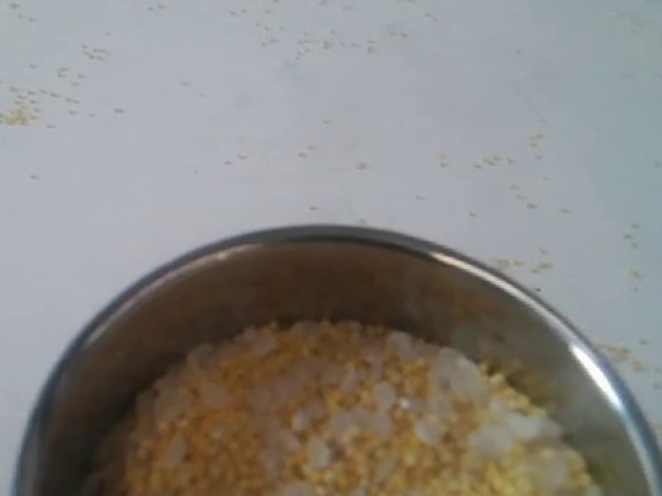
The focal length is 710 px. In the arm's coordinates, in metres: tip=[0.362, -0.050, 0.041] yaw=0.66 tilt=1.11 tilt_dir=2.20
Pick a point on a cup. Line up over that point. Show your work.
Cup: pixel (214, 269)
Where the gripper would land: (250, 450)
Offset right in the picture: about -0.008 m
Offset up in the picture: about 0.003 m
Picture right, in the arm's axes = (cos(yaw), sin(yaw)) = (cos(0.66), sin(0.66)) = (0.790, 0.613)
Picture up, in the arm's axes = (-sin(yaw), cos(yaw)) = (-0.613, 0.790)
Move = offset right * picture right + offset up * picture up = -0.008 * (0.790, 0.613) + 0.003 * (-0.613, 0.790) = (-0.008, -0.003) m
New position = tip + move = (0.362, -0.050) + (-0.008, -0.003) = (0.354, -0.053) m
Length of the move = sqrt((-0.008)^2 + (-0.003)^2) = 0.009 m
Lined up already (within 0.02 m)? 0.009 < 0.02, so yes
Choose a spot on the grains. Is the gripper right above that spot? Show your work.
Grains: pixel (358, 495)
Where the gripper would land: (250, 450)
Offset right in the picture: about 0.010 m
Offset up in the picture: about -0.023 m
Picture right, in the arm's axes = (cos(yaw), sin(yaw)) = (cos(0.66), sin(0.66)) = (0.790, 0.613)
Picture up, in the arm's axes = (-sin(yaw), cos(yaw)) = (-0.613, 0.790)
Move = offset right * picture right + offset up * picture up = 0.010 * (0.790, 0.613) + (-0.023) * (-0.613, 0.790) = (0.022, -0.012) m
New position = tip + move = (0.362, -0.050) + (0.022, -0.012) = (0.384, -0.062) m
Length of the move = sqrt(0.022^2 + (-0.012)^2) = 0.025 m
Lined up (within 0.02 m)? 0.025 >= 0.02, so no
